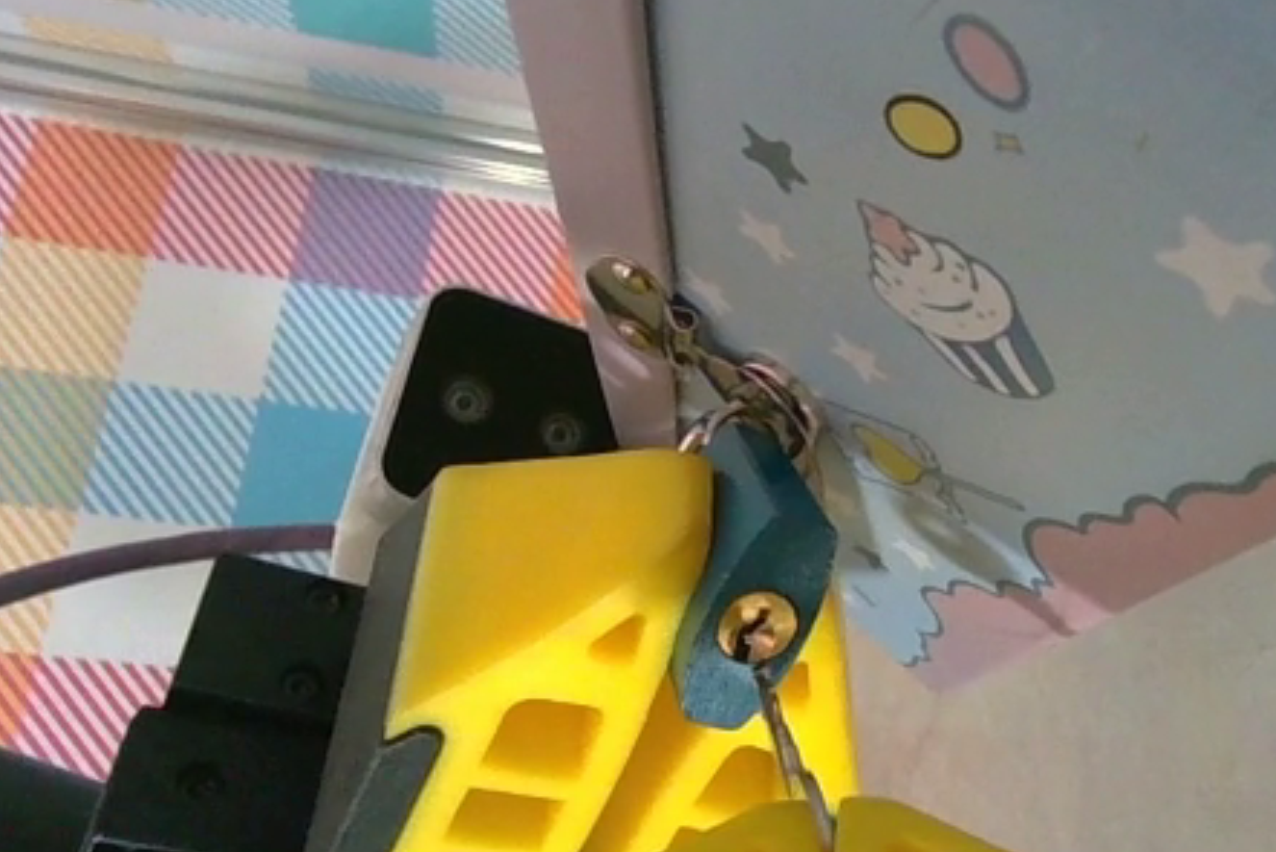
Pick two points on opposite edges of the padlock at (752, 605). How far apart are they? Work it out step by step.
Physical size ≈ 3.1 cm
Edge pixels: (736, 727), (775, 438)
Apparent size = √((775 - 736)² + (727 - 438)²) = 292 px
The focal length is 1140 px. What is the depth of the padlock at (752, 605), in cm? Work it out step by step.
Depth = focal length · physical size / apparent size = 1140 · 3.1 / 292 = 12.1 cm
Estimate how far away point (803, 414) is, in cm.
12.8
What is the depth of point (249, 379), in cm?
75.0
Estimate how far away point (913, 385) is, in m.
0.110
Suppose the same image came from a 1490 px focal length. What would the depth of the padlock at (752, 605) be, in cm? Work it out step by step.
Depth = focal length · physical size / apparent size = 1490 · 3.1 / 292 = 15.8 cm
